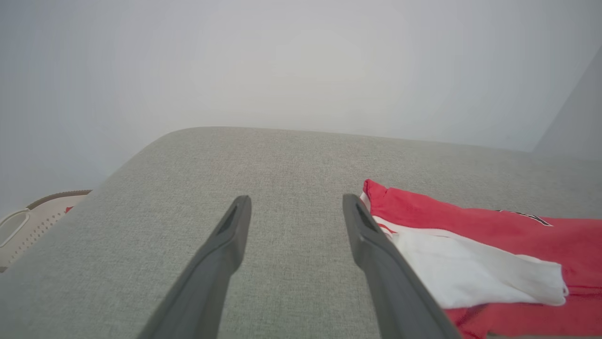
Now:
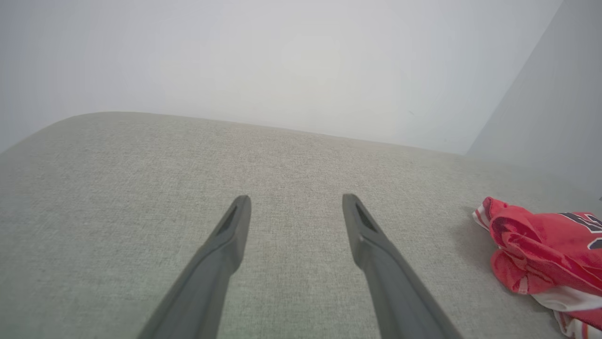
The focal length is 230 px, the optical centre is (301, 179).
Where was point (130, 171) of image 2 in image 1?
[233, 174]
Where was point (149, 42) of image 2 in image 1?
[224, 66]
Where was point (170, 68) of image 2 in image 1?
[241, 87]
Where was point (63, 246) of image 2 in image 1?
[200, 229]
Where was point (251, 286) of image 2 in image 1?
[345, 262]
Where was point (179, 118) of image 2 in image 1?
[256, 129]
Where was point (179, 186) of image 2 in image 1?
[273, 184]
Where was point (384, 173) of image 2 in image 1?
[448, 170]
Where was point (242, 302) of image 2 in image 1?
[340, 273]
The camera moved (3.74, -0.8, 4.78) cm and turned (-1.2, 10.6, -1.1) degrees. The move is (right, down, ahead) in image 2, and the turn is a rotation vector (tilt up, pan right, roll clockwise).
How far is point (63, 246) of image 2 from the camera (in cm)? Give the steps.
Match in image 1: (200, 229)
Lens distortion: too large to triangulate
Depth ≈ 17.1 cm
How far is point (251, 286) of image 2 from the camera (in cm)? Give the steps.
Match in image 1: (345, 262)
Lens distortion: small
With the camera's turn undone = (345, 262) rotated by (1.2, -10.6, 1.1) degrees = (300, 256)
Shift in x = 300 - 251 = 49 px
Pixels from centre = 300 - 301 = -1 px
Depth = (focal length × move right - pixels from centre × move ahead) / shift = (230 × 3.74 - (-1) × 4.78) / 49 = (860.2 - (-4.78)) / 49 = 864.98 / 49 = 17.7 cm
